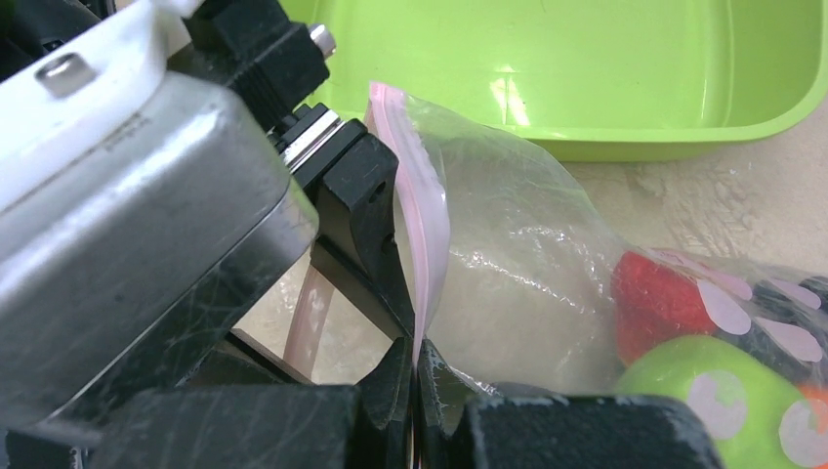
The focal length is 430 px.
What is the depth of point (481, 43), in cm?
34.6
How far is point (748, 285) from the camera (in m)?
0.21
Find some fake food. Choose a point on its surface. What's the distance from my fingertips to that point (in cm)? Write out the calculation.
Where the fingertips would meet: at (414, 345), depth ≈ 14.6 cm
Fake food: at (654, 303), depth ≈ 21.7 cm
Ahead = object depth − fingertip depth = 21.7 − 14.6 = 7.1 cm
Right of the fingertips ≈ 12.2 cm
Down from the fingertips ≈ -0.3 cm
Straight-line distance = √(ahead² + right² + down²) = √(7.1² + 12.2² + (-0.3)²) = 14.1 cm
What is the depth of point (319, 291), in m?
0.30
